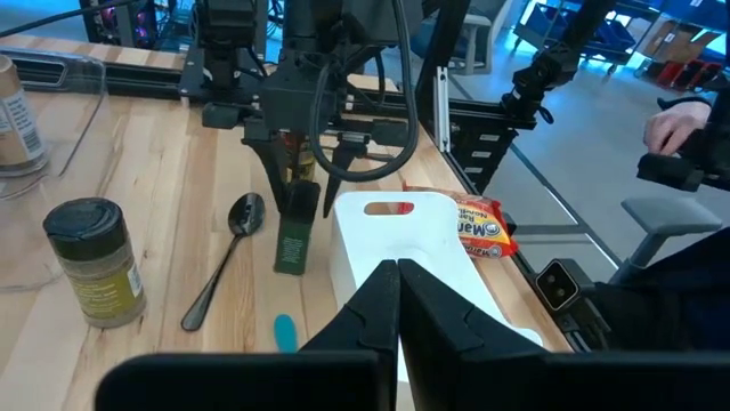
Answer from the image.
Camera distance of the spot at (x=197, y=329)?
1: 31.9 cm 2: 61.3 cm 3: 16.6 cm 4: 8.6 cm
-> 1: 31.9 cm
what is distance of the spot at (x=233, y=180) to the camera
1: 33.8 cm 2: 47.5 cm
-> 2: 47.5 cm
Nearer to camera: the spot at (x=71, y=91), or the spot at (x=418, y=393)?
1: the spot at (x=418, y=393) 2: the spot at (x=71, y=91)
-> 1: the spot at (x=418, y=393)
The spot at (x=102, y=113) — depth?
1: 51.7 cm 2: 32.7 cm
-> 1: 51.7 cm
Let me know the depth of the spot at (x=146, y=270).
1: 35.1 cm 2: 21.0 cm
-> 1: 35.1 cm
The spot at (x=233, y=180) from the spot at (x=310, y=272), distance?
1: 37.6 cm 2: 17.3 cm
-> 2: 17.3 cm
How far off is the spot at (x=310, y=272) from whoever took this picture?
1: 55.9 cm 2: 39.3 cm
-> 2: 39.3 cm
